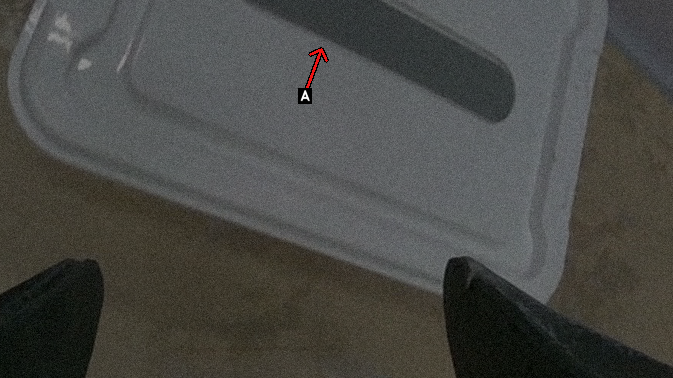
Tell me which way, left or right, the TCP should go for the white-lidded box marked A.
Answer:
right
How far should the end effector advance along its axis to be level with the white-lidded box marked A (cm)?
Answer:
15.5
